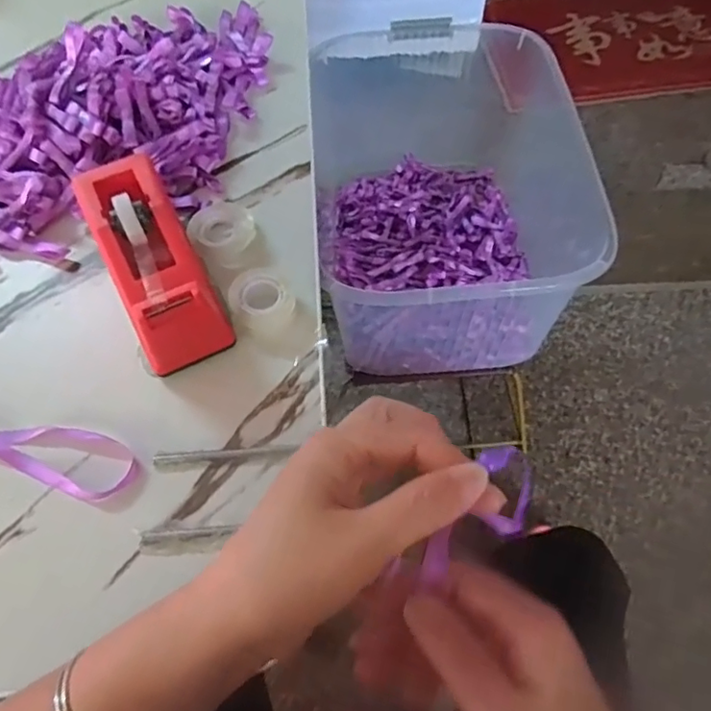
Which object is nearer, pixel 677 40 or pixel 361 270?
pixel 361 270

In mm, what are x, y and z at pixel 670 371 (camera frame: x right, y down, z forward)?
(692, 35, 1247)

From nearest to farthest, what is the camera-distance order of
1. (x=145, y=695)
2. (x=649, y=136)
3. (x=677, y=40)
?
(x=145, y=695) < (x=649, y=136) < (x=677, y=40)

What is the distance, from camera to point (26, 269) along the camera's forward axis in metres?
0.459

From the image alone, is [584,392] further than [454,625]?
Yes

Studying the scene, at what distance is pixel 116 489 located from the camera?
36.2 cm

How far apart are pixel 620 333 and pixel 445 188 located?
22.99 inches

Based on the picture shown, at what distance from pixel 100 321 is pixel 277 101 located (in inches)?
10.96

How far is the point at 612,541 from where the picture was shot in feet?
3.505

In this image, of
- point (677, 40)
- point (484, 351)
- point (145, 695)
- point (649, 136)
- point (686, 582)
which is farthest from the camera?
point (677, 40)

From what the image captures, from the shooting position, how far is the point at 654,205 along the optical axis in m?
1.492

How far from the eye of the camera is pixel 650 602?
1023 millimetres

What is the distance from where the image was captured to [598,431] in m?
1.159

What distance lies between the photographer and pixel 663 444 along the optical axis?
1.152m

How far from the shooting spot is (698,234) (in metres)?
1.465

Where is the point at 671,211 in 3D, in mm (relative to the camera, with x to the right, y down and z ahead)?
(829, -377, 1489)

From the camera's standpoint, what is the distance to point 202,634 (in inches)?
7.57

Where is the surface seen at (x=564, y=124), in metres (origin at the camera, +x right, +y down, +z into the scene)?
(0.278, -0.307, 0.754)

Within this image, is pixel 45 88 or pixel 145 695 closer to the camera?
pixel 145 695

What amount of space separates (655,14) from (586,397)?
5.128ft

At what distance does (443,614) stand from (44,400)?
0.315 metres

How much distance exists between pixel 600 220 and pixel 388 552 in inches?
23.02

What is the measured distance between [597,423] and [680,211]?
70.6 centimetres
